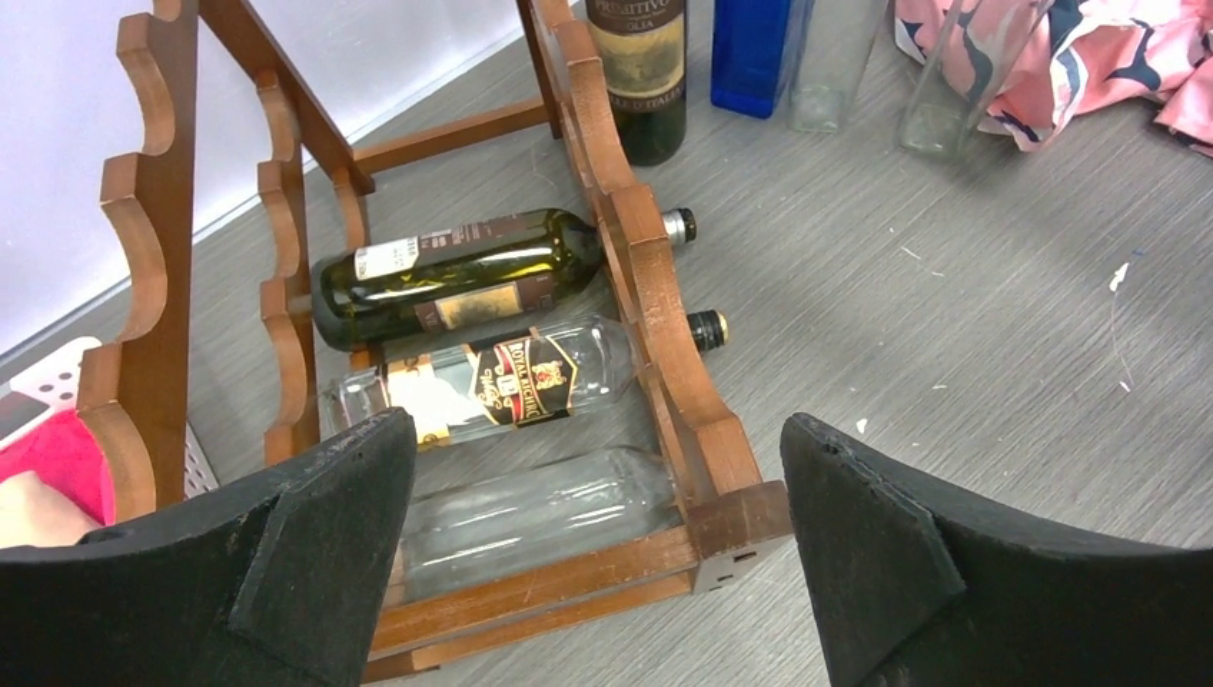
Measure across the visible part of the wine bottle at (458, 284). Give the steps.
Actual span ≈ 7.1 cm
Edge pixels: (446, 230), (467, 325)
Span in pixels = √((467 - 446)² + (325 - 230)²) = 97 px
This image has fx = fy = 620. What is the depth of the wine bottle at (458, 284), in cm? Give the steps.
Distance = focal length · actual span / span in pixels = 620 · 7.1 / 97 = 45.4 cm
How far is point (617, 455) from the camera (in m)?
0.397
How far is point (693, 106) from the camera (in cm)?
58.0
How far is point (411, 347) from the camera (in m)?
0.480
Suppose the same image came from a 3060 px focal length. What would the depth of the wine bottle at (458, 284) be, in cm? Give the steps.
Distance = focal length · actual span / span in pixels = 3060 · 7.1 / 97 = 224.0 cm
